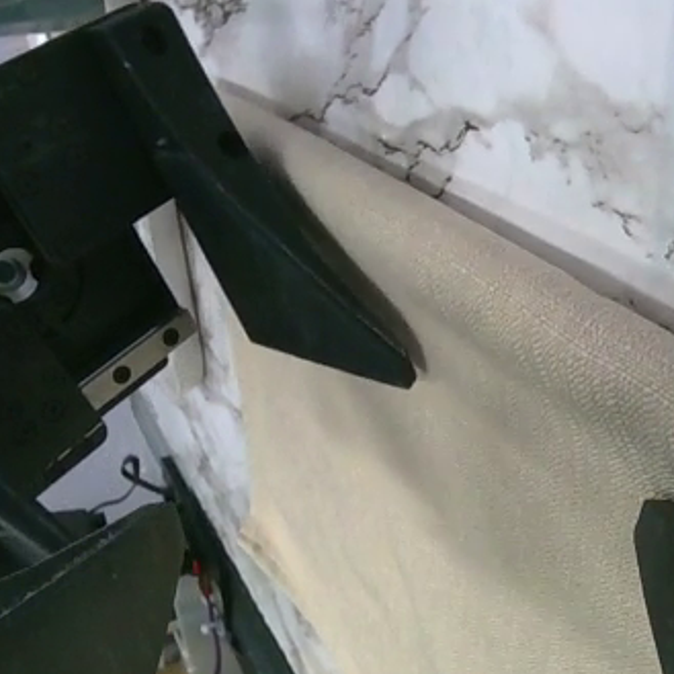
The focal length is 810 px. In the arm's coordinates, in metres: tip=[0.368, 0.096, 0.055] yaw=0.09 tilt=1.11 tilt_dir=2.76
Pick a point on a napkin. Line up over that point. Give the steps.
Napkin: at (558, 597)
Spot straight below the gripper: (575, 467)
Offset right in the picture ≈ -0.005 m
Offset up in the picture ≈ -0.039 m
Picture right, in the arm's axes = (cos(yaw), sin(yaw)) = (cos(0.09), sin(0.09)) = (0.996, 0.090)
Picture up, in the arm's axes = (-sin(yaw), cos(yaw)) = (-0.090, 0.996)
Move = offset right × picture right + offset up × picture up = -0.005 × (0.996, 0.090) + (-0.039) × (-0.090, 0.996) = (-0.001, -0.039) m
Target = tip + move = (0.368, 0.096) + (-0.001, -0.039) = (0.367, 0.057) m
Distance to move = √((-0.001)² + (-0.039)²) = 0.039 m
Lined up to begin with (within 0.02 m)? 0.039 ≥ 0.02, so no
